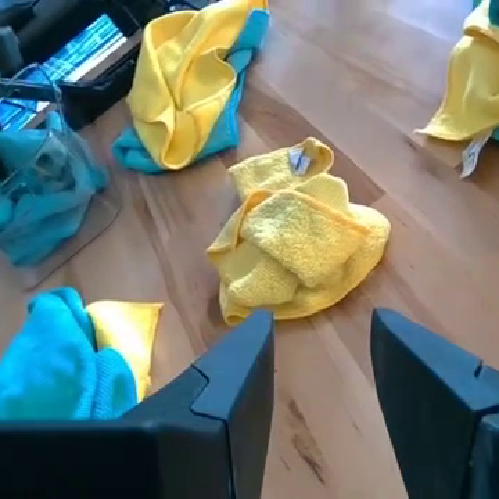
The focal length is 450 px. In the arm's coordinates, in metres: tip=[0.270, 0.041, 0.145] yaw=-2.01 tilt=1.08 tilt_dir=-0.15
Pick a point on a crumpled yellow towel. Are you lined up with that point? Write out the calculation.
Crumpled yellow towel: at (300, 237)
Where the gripper would land if lowered vertically: (457, 457)
Error right in the image ≈ -0.063 m
Error up in the image ≈ 0.129 m
Image right, in the arm's axes = (cos(yaw), sin(yaw)) = (cos(-2.01), sin(-2.01)) = (-0.425, -0.905)
Image up, in the arm's axes = (-sin(yaw), cos(yaw)) = (0.905, -0.425)
Move = error right × image right + error up × image up = -0.063 × (-0.425, -0.905) + 0.129 × (0.905, -0.425) = (0.144, 0.002) m
Target = tip + move = (0.270, 0.041) + (0.144, 0.002) = (0.414, 0.043) m
Length of the move = √(0.144² + 0.002²) = 0.144 m
Lined up (within 0.02 m)? 0.144 ≥ 0.02, so no
